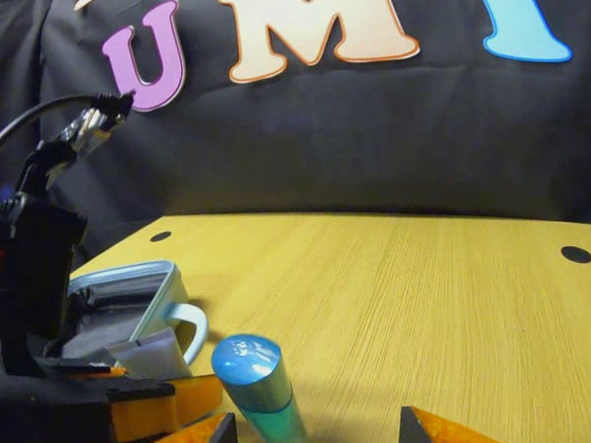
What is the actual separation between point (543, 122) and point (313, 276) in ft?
1.767

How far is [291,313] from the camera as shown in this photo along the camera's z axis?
0.406 meters

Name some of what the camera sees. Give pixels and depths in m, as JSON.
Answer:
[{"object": "tube", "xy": [149, 354], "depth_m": 0.197}, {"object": "blue cap", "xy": [262, 400], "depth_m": 0.140}, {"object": "table", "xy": [479, 328], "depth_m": 0.308}, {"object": "suitcase", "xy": [119, 292], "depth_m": 0.448}]

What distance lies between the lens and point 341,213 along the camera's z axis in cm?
70.6

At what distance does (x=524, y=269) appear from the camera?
393 mm

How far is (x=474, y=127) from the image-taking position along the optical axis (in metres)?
0.526

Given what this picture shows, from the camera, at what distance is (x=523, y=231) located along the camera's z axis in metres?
0.503

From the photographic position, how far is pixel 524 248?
0.446m

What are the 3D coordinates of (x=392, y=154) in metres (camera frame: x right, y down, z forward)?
(0.183, -0.151, 0.608)

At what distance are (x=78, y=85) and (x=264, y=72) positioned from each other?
0.630 m

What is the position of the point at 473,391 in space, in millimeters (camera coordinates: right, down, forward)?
(163, 168, 229)

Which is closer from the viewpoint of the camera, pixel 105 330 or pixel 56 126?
pixel 105 330

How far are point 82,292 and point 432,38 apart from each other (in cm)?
78.4

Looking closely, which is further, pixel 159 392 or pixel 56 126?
pixel 56 126

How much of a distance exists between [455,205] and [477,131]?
17.5cm

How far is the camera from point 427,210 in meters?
0.630

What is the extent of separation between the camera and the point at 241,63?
62.0 centimetres

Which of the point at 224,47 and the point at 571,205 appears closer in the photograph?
the point at 571,205
